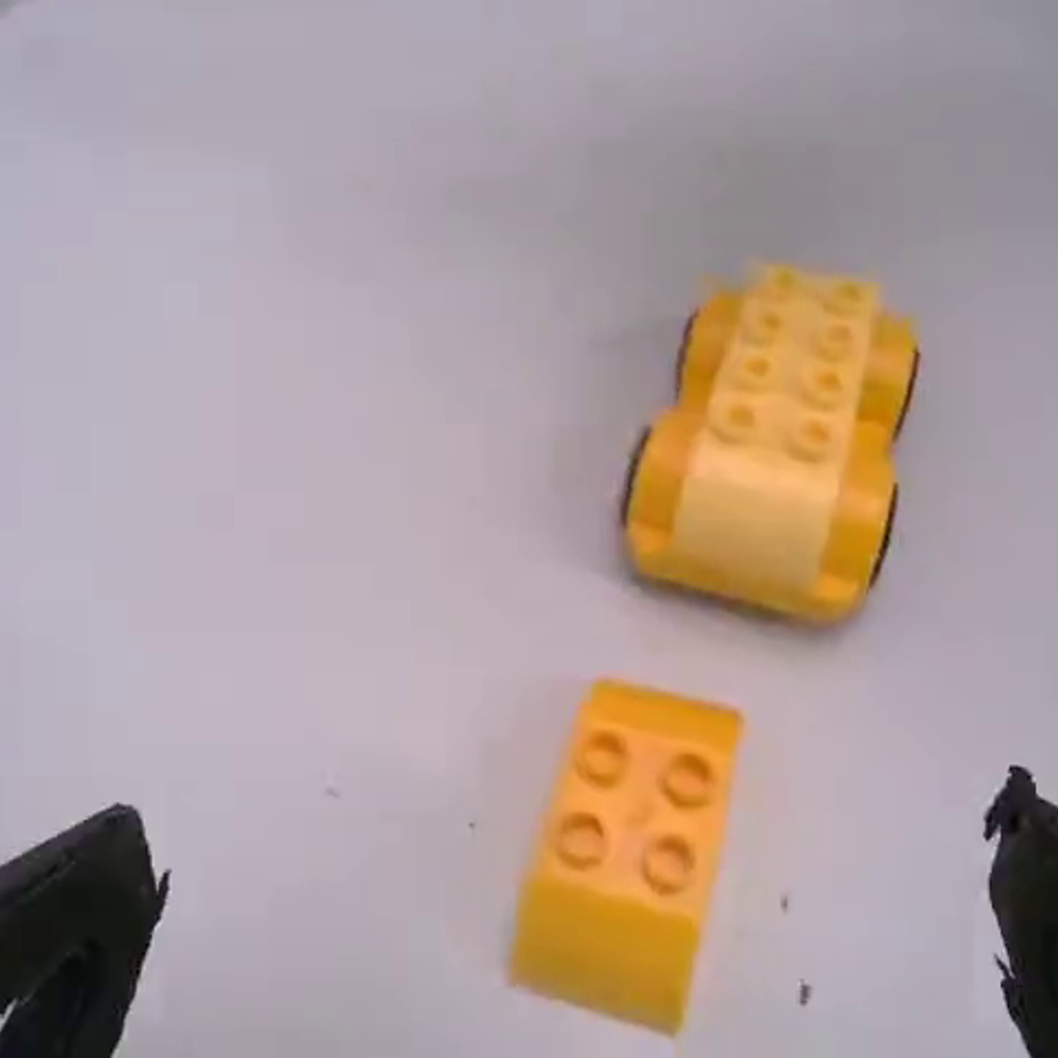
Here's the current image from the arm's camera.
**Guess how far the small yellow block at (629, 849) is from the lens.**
152 millimeters

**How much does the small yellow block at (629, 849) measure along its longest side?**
58 millimeters

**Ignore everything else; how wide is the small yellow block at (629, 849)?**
31 millimeters

